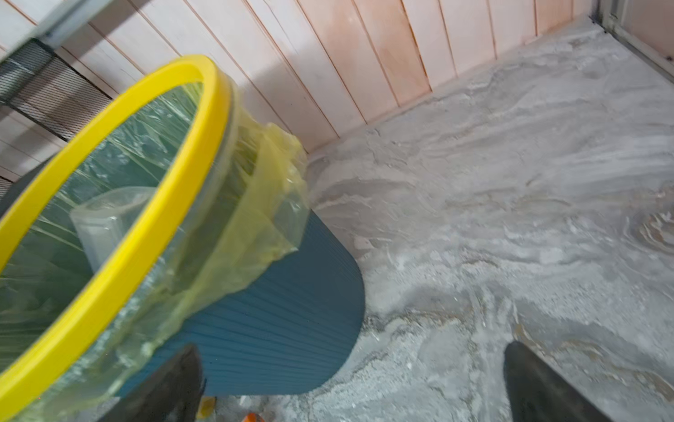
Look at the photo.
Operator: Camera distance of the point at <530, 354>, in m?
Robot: 0.083 m
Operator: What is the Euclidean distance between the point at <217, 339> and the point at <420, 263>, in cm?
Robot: 25.5 cm
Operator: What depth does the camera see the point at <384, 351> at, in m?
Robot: 0.368 m
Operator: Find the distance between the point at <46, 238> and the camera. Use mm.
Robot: 312 mm
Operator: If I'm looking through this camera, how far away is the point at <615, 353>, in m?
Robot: 0.265 m
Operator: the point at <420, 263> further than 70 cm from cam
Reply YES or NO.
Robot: NO
